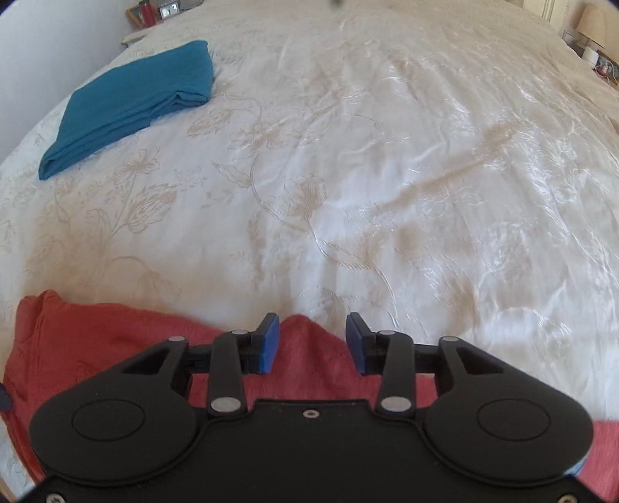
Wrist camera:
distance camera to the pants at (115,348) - 152 mm.
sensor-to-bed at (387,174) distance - 256 mm.
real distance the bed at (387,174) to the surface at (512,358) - 193 mm.
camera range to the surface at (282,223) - 233 mm.
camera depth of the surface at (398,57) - 407 mm.
